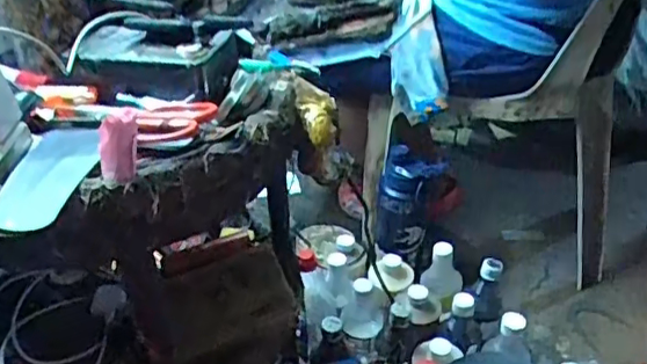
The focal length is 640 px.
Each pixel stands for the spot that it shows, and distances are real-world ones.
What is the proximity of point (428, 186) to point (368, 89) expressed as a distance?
0.629ft

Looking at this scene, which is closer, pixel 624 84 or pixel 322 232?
pixel 322 232

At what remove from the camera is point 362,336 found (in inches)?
39.75

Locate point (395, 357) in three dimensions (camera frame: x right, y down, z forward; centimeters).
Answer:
(9.7, 23.6, 86.5)

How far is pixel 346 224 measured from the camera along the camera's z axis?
4.251 ft

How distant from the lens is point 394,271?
1.030 m

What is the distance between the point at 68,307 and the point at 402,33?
23.58 inches

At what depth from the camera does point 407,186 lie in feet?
3.478

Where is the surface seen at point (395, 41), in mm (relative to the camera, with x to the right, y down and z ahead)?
(109, -211, 964)

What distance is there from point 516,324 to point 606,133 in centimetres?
44.5

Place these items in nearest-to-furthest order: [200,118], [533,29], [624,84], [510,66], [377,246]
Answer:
[200,118]
[533,29]
[510,66]
[377,246]
[624,84]

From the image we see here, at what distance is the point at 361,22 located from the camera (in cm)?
96.5

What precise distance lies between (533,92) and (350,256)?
0.387 m

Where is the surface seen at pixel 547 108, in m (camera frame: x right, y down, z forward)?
(0.356, -0.117, 1.022)

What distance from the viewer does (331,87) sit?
1.091 meters

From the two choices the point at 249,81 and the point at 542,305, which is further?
the point at 542,305

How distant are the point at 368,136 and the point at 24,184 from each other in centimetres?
75.5

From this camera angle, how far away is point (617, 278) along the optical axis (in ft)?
4.073

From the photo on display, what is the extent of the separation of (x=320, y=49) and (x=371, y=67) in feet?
0.277

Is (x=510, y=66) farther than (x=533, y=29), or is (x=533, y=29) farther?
(x=510, y=66)

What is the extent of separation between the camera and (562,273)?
121.6cm

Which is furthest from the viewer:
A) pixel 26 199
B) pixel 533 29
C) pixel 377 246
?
pixel 377 246

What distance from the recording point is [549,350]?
106.9 cm
